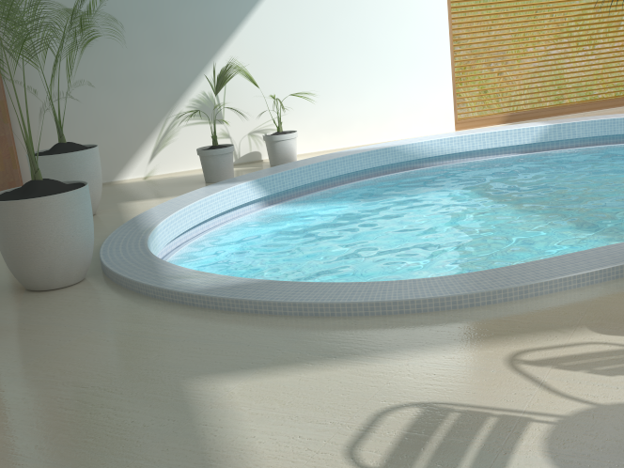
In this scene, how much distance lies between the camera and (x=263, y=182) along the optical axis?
8.66 metres

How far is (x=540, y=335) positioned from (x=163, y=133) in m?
6.85

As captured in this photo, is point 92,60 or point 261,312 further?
point 92,60

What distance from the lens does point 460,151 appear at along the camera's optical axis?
10136 mm

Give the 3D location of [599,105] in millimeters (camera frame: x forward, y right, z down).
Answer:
(11618, 3994, -1783)

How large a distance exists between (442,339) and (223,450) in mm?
1307

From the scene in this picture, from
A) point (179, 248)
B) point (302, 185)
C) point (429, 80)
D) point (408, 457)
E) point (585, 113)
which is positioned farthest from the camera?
point (585, 113)

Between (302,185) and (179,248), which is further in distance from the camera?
(302,185)

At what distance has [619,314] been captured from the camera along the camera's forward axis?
4.02m

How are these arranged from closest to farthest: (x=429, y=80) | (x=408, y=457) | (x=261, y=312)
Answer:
(x=408, y=457) < (x=261, y=312) < (x=429, y=80)

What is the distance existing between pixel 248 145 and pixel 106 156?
5.54ft

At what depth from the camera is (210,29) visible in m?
9.80

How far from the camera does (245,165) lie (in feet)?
33.1

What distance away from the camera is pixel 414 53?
10.5 metres

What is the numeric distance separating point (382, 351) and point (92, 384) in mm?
1360

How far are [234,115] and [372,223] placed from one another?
10.5 ft

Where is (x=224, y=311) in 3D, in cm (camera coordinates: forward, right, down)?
(471, -50, 44)

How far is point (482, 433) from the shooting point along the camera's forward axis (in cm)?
301

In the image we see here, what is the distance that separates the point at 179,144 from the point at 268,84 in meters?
1.29

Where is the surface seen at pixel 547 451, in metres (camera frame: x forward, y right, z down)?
(2.84, 0.81, 0.75)

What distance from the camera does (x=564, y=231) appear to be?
259 inches

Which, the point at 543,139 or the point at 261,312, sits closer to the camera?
the point at 261,312

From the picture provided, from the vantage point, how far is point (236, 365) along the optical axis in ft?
12.8
